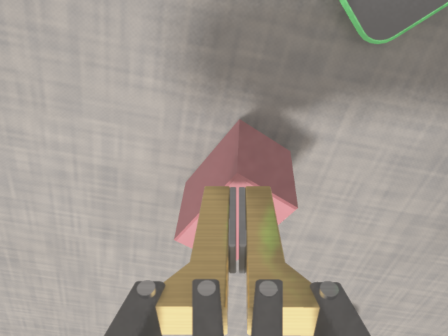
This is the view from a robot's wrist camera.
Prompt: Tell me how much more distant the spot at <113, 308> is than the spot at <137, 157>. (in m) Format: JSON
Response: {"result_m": 0.087}

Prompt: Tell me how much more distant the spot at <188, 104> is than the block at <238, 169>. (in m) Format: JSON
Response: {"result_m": 0.026}

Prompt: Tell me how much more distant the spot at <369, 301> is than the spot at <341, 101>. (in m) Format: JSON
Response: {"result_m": 0.092}

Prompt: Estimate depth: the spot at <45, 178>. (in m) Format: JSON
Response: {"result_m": 0.208}

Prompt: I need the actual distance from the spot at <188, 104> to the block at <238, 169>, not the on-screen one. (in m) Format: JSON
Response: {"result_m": 0.045}

